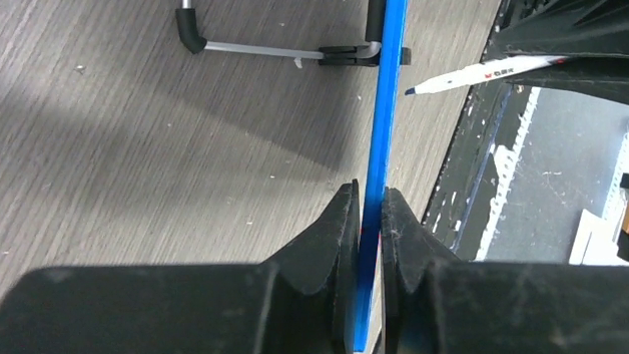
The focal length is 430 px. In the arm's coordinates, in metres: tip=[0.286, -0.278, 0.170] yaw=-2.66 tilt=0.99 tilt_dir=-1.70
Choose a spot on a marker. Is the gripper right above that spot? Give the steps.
Marker: pixel (478, 73)
Where the gripper would land: (200, 147)
Gap right in the image ~ 0.099 m
Gap up in the image ~ 0.044 m
Image right, in the arm's axes = (cos(yaw), sin(yaw)) = (cos(-2.66), sin(-2.66)) = (-0.886, -0.463)
Image up, in the arm's axes = (-sin(yaw), cos(yaw)) = (0.463, -0.886)
Move = gap right * image right + gap up * image up = 0.099 * (-0.886, -0.463) + 0.044 * (0.463, -0.886) = (-0.067, -0.085) m
Goal = tip + move = (0.286, -0.278) + (-0.067, -0.085) = (0.219, -0.363) m
Distance to move = sqrt((-0.067)**2 + (-0.085)**2) = 0.108 m
Lined up (within 0.02 m)? 0.108 >= 0.02, so no
